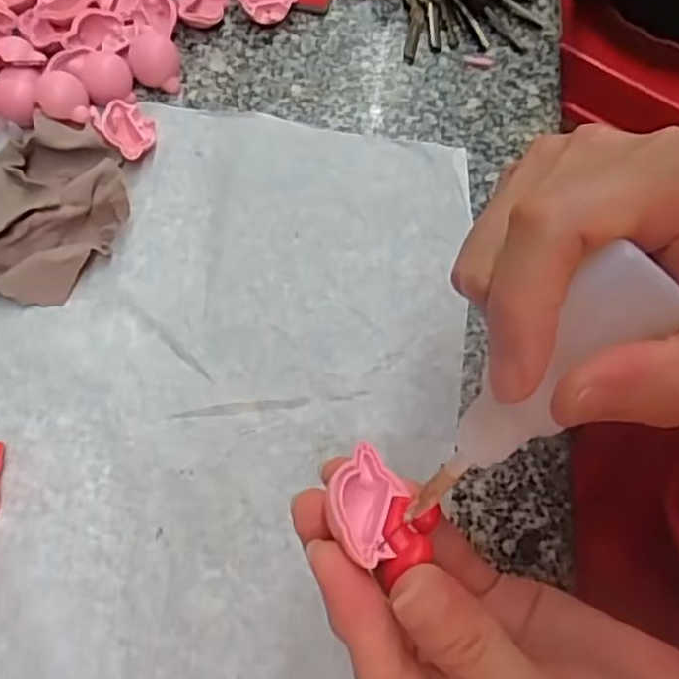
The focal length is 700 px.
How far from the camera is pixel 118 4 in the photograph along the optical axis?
41.1 cm

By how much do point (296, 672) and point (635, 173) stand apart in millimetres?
234

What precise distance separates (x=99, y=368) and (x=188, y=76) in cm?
18.5

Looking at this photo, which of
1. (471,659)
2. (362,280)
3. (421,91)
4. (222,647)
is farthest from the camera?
(421,91)

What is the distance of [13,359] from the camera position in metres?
0.33

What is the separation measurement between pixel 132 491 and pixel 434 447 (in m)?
0.14

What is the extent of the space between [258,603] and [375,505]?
0.12 m

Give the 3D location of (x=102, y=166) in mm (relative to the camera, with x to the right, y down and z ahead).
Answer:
(-118, -87, 342)

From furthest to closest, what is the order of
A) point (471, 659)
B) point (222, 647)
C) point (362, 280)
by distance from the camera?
point (362, 280) → point (222, 647) → point (471, 659)

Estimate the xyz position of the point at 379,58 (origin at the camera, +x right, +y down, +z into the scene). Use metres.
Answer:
(0.024, -0.169, 0.415)

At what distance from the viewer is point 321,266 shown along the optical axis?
0.36 metres

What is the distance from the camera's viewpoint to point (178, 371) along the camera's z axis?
0.34 meters

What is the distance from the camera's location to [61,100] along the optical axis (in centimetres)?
36.4

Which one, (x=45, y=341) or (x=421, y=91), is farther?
(x=421, y=91)

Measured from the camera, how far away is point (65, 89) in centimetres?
36.6

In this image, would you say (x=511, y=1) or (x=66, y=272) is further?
(x=511, y=1)

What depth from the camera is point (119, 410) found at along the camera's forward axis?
0.33 meters

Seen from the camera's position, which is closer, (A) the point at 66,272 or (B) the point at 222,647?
(B) the point at 222,647

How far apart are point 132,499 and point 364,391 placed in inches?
4.62

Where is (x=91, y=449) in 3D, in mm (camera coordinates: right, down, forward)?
(-115, 51, 320)

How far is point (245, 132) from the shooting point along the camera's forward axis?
38.5 cm

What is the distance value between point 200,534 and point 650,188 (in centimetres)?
23.3

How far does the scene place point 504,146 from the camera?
39.7 centimetres
